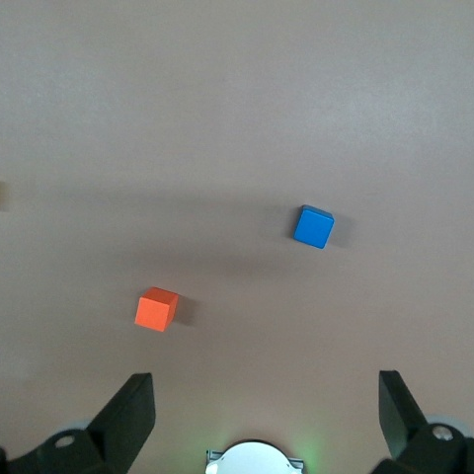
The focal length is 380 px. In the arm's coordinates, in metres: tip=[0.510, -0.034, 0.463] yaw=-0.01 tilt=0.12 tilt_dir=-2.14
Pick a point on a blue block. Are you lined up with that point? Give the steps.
Blue block: pixel (314, 226)
Where the gripper would land: (299, 216)
Error right in the image ≈ 0.022 m
Error up in the image ≈ -0.015 m
Image right, in the arm's axes = (cos(yaw), sin(yaw)) = (cos(-0.01), sin(-0.01)) = (1.000, -0.010)
Image up, in the arm's axes = (-sin(yaw), cos(yaw)) = (0.010, 1.000)
Move = error right × image right + error up × image up = 0.022 × (1.000, -0.010) + (-0.015) × (0.010, 1.000) = (0.022, -0.015) m
Goal = tip + move = (0.510, -0.034) + (0.022, -0.015) = (0.532, -0.049) m
Distance to move = √(0.022² + (-0.015)²) = 0.027 m
Lined up (within 0.02 m)? 0.027 ≥ 0.02, so no
